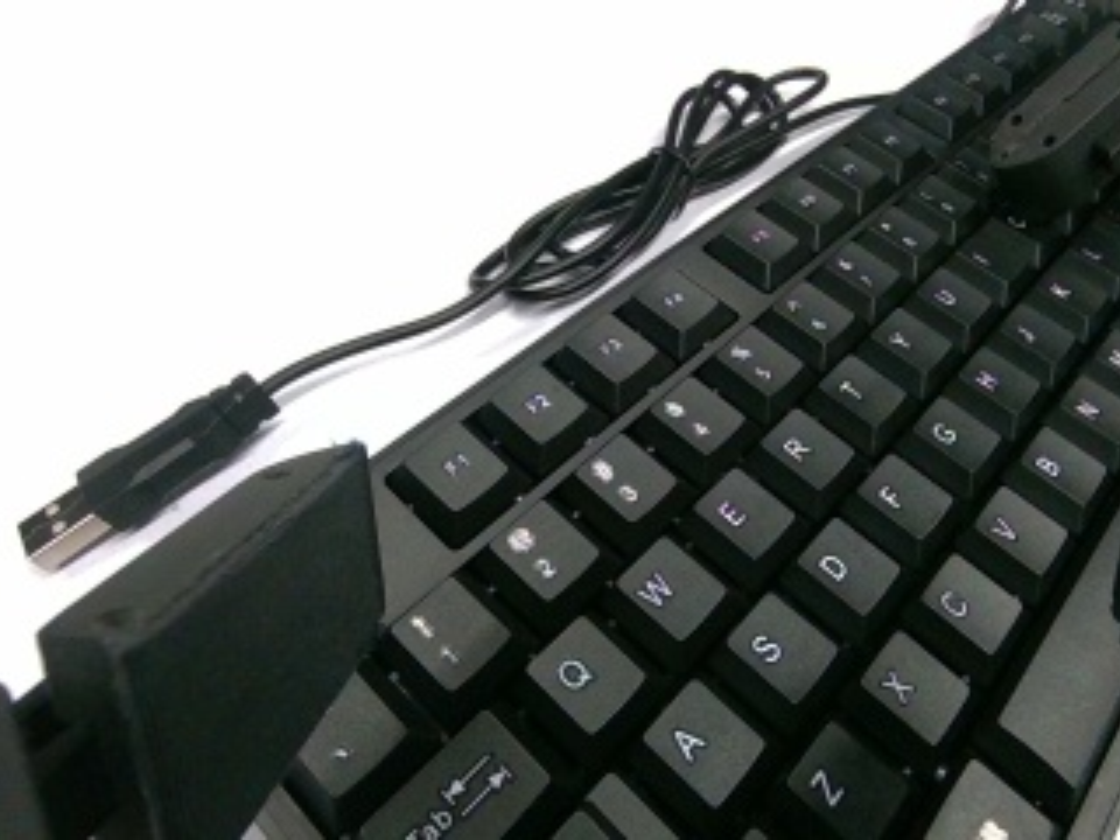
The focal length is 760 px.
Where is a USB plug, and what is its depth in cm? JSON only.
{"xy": [145, 470], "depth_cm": 13.6}
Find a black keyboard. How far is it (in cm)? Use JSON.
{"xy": [754, 519], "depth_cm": 13.0}
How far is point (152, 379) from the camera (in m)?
0.157
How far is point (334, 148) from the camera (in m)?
0.208
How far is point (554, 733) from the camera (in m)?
0.110
